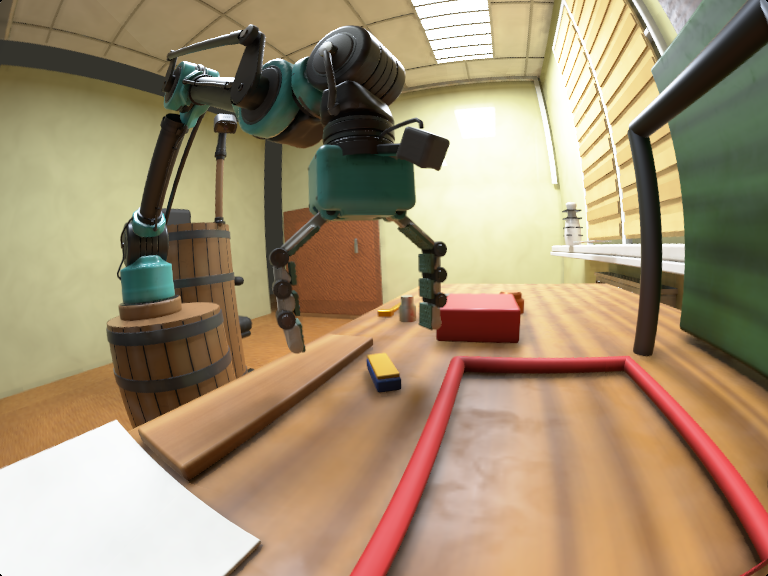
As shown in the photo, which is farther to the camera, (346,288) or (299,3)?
(346,288)

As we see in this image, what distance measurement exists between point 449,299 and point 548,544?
366 millimetres

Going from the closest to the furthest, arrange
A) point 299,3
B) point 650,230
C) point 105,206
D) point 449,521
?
point 449,521 < point 650,230 < point 299,3 < point 105,206

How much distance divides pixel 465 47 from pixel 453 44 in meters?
0.135

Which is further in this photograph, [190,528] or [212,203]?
[212,203]

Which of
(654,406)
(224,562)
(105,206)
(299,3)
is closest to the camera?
(224,562)

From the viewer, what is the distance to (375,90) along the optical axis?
0.712 ft

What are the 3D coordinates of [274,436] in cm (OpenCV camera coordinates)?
(-7.6, 10.3, 17.1)

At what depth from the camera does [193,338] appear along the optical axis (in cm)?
58.4

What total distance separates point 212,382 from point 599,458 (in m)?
0.773

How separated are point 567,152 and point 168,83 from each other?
118.62 inches

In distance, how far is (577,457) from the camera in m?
0.122

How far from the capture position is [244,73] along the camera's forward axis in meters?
0.213

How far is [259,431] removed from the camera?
176 mm

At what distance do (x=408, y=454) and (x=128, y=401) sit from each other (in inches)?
30.32

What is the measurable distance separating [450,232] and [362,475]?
324.7 cm

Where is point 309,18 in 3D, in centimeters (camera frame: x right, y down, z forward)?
(-64.6, -233.5, 166.3)

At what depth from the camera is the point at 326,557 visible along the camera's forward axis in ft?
0.265

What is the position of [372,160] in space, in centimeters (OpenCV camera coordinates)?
(-0.9, -10.0, 21.2)

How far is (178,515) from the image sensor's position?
3.27 inches

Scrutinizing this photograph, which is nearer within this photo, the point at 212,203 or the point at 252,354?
the point at 252,354

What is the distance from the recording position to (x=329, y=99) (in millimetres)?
189

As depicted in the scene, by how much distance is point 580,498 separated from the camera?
3.62 inches
